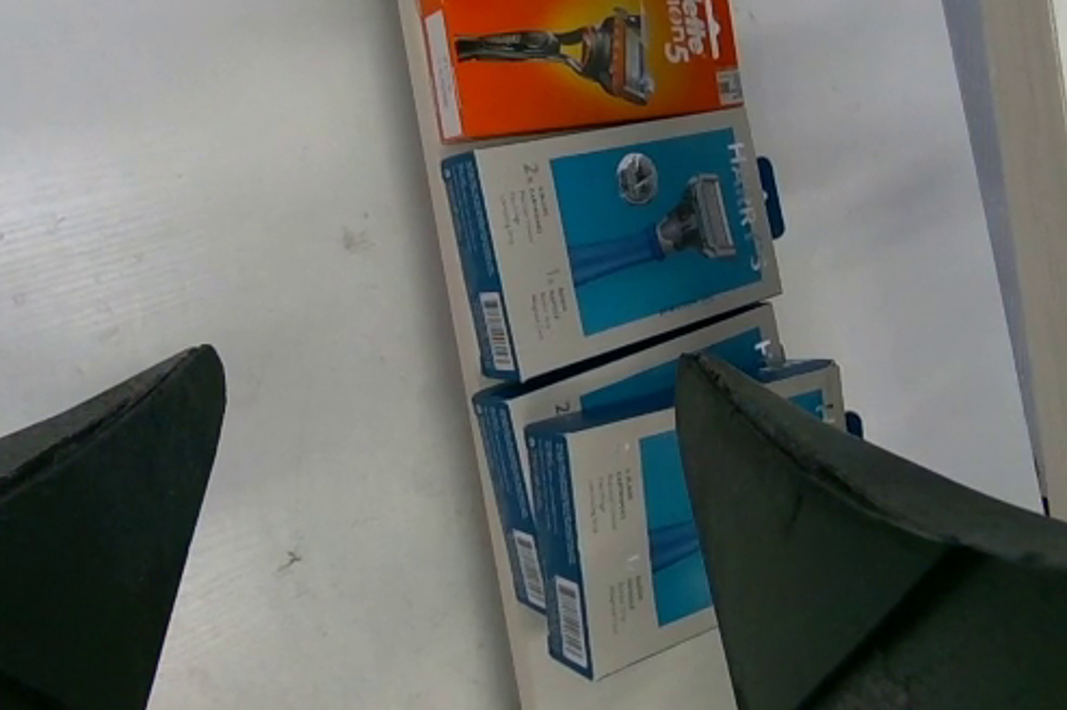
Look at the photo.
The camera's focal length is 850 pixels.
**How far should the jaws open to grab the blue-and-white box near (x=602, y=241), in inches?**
Roughly 4.3 in.

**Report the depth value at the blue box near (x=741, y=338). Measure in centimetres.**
Roughly 47.9 cm.

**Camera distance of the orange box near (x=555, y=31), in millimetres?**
Roughly 435 mm.

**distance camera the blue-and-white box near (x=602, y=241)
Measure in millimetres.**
Roughly 432 mm.

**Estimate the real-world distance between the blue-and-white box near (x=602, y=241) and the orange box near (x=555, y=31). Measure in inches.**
Roughly 4.3 in.

